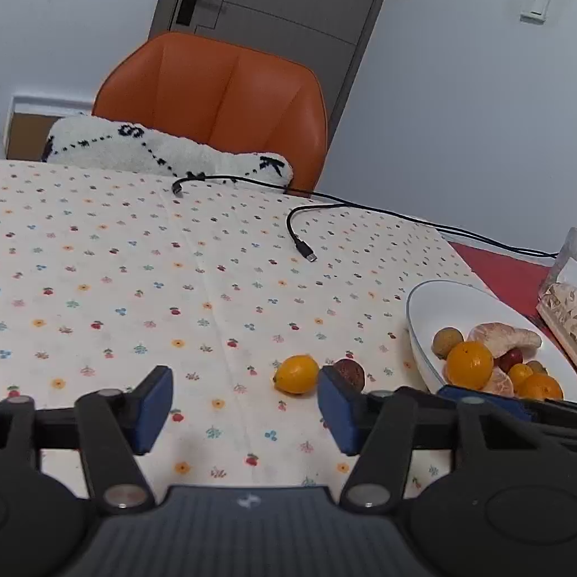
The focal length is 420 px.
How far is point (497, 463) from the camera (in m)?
0.061
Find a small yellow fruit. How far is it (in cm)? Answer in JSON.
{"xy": [296, 375], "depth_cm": 24.3}
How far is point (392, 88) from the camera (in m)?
1.420
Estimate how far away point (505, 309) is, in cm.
36.1
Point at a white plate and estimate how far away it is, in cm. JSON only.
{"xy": [435, 304], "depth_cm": 34.5}
